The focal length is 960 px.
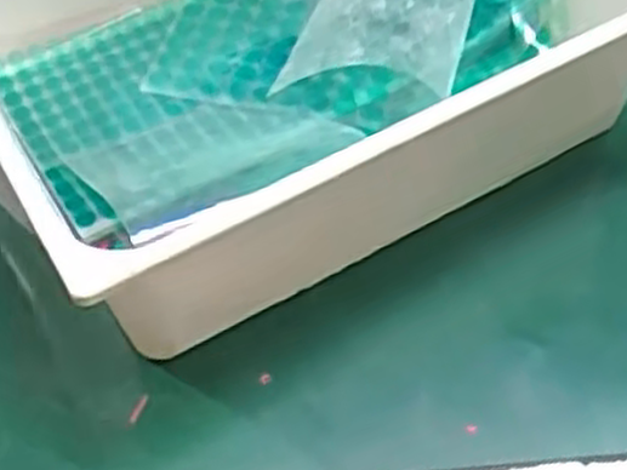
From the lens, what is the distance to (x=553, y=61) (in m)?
0.43

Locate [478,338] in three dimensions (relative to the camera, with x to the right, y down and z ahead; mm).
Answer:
(81, 51, 480)

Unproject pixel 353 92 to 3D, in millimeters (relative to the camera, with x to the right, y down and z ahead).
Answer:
(23, -83, 558)

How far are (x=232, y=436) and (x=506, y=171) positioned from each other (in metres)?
0.20

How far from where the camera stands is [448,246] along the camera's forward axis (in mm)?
519

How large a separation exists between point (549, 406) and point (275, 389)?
129 millimetres

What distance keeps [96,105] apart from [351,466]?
25.6 centimetres

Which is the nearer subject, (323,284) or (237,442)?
(237,442)

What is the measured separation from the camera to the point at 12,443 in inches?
17.81

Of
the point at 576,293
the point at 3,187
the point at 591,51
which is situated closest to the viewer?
the point at 591,51

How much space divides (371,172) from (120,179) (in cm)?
16.2

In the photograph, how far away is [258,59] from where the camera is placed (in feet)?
1.92

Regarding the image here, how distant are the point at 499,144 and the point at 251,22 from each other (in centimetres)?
18.9

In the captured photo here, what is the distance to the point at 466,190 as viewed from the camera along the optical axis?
1.691ft

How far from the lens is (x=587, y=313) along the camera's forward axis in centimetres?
48.3

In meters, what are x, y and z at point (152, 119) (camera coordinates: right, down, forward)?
(-0.092, -0.066, 0.540)

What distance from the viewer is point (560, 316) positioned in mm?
483

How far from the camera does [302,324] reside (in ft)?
1.61

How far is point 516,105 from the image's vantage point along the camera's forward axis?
1.451ft

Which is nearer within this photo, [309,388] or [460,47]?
[309,388]

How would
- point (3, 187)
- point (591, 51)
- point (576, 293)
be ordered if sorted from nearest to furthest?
point (591, 51)
point (576, 293)
point (3, 187)

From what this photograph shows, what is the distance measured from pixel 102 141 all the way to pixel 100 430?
16.7 centimetres

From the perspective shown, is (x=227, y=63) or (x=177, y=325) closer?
(x=177, y=325)
